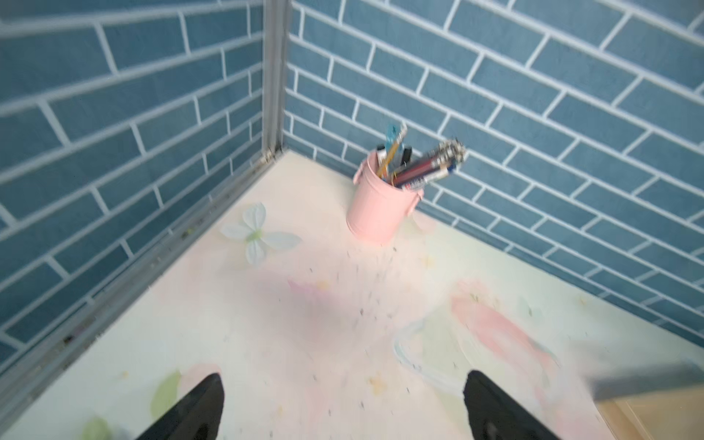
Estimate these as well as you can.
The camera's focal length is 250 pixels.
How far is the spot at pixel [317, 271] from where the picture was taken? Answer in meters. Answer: The spot at pixel [317, 271] sits about 0.357 m away.
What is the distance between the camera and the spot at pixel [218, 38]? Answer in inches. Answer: Approximately 13.6 in.
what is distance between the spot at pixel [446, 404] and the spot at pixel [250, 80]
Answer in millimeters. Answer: About 545 mm.
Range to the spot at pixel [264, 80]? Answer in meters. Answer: It's about 0.421 m away.
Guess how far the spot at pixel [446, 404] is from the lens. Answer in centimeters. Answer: Around 29.6 cm.
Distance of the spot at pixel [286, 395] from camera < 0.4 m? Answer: yes
